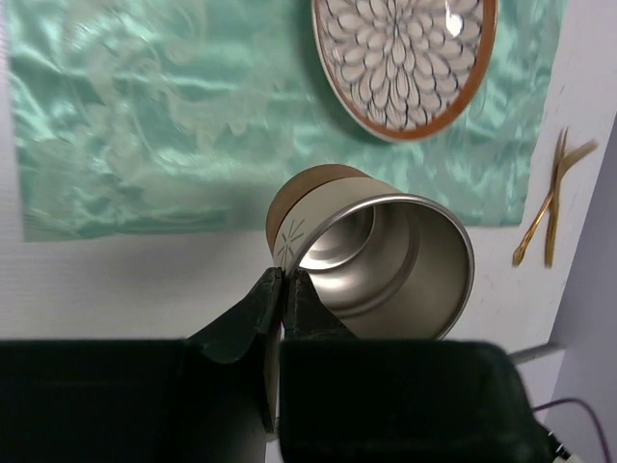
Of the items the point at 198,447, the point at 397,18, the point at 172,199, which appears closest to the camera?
the point at 198,447

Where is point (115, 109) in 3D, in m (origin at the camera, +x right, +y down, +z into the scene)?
(-0.128, -0.087, 0.259)

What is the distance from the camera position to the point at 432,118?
371 millimetres

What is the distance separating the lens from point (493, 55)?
419 mm

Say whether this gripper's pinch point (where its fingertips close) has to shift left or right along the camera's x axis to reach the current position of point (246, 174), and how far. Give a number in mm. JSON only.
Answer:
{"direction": "left", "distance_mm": 40}

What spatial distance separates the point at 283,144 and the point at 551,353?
67.2cm

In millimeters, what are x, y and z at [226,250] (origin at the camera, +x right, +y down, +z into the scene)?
(-66, 13, 331)

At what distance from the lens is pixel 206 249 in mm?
322

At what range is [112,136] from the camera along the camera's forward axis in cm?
26.2

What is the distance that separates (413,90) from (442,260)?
0.266 metres

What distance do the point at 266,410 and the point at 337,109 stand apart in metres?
0.294

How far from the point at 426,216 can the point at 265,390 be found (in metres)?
0.100

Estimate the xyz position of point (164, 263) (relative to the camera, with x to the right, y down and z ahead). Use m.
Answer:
(-0.112, 0.023, 0.308)

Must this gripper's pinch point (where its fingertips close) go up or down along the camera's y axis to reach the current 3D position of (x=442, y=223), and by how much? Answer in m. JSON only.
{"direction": "up", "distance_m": 0.021}

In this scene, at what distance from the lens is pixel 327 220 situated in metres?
0.124

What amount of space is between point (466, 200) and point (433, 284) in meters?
0.331

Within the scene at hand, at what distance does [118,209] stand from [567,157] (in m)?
0.595

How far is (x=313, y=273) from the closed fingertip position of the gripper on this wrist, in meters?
0.047

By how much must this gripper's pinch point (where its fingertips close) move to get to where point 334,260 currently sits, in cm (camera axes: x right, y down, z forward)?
(2.3, -0.3, 5.2)

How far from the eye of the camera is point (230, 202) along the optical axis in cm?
31.2

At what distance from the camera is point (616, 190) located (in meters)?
0.629

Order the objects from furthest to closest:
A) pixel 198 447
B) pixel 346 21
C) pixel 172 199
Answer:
pixel 346 21, pixel 172 199, pixel 198 447

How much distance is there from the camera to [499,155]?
469mm

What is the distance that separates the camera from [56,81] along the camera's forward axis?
0.240 metres

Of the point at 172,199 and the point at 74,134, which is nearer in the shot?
the point at 74,134

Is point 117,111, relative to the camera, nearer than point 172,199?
Yes

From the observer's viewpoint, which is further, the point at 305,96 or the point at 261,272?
the point at 261,272
